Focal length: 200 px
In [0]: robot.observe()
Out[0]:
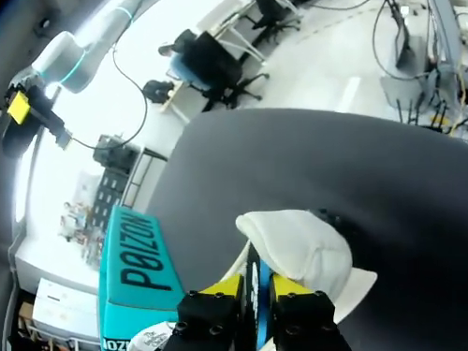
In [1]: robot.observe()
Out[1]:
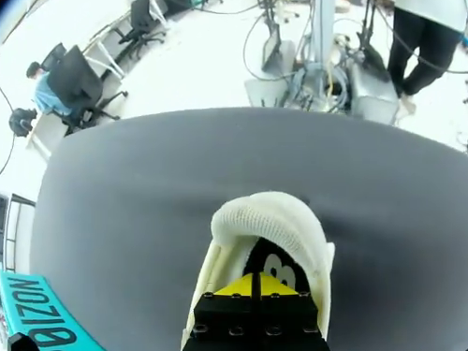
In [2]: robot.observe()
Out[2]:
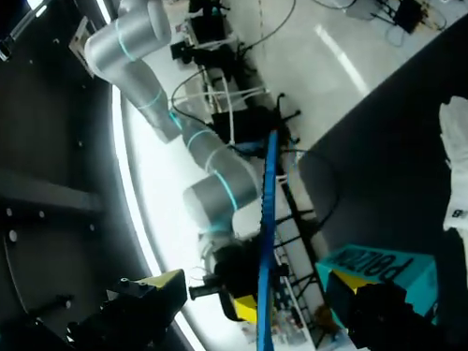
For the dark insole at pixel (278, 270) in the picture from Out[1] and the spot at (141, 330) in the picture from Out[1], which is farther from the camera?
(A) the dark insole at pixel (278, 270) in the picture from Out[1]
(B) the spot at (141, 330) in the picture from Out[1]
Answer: B
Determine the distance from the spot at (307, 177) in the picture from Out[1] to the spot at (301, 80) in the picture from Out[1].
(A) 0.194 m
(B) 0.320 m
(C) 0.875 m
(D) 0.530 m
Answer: C
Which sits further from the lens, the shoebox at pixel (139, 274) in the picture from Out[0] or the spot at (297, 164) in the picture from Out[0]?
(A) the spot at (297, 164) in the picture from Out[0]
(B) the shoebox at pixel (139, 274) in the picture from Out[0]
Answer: B
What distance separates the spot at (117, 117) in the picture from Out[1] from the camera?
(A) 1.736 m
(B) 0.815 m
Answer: A
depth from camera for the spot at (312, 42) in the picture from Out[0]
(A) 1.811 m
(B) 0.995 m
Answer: A
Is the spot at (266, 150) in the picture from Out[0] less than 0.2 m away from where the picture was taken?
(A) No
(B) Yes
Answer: A
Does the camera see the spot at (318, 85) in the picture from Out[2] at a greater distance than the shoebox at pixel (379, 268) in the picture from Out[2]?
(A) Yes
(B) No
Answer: A
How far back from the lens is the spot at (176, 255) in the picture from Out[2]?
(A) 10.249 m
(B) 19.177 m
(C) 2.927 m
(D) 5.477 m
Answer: C
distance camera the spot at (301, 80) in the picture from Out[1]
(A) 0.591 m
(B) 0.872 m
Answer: B
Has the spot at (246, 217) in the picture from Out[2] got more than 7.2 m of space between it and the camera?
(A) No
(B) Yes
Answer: A
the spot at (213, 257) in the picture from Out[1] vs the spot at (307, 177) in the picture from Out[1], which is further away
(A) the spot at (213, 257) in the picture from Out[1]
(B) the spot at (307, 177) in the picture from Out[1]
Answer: B
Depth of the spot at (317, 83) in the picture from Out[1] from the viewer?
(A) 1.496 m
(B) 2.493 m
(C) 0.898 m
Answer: C
